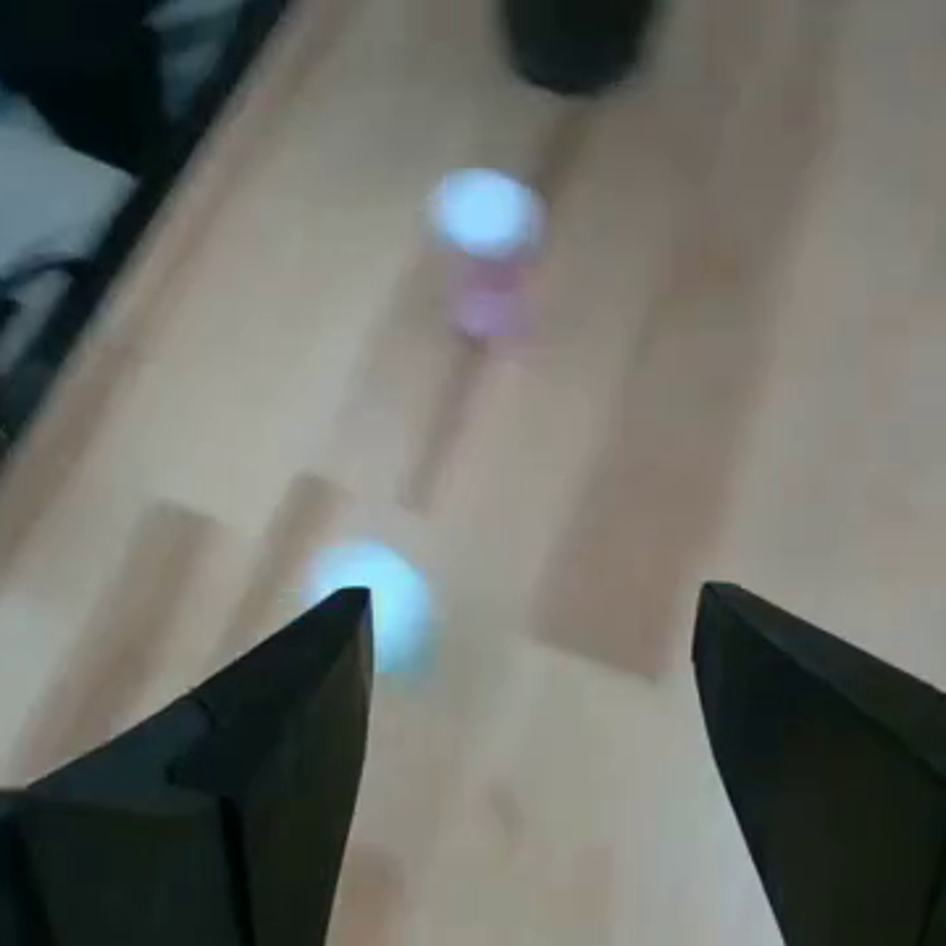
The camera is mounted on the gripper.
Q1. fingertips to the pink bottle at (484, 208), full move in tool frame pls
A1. 0.004 m left / 0.042 m up / 0.166 m forward

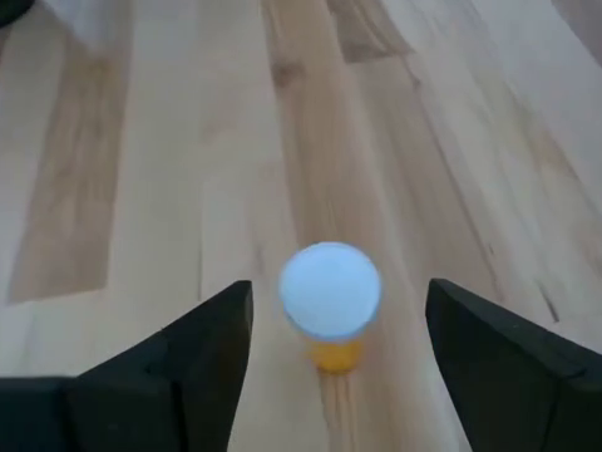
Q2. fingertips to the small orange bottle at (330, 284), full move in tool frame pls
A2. 0.004 m left / 0.005 m up / 0.002 m back

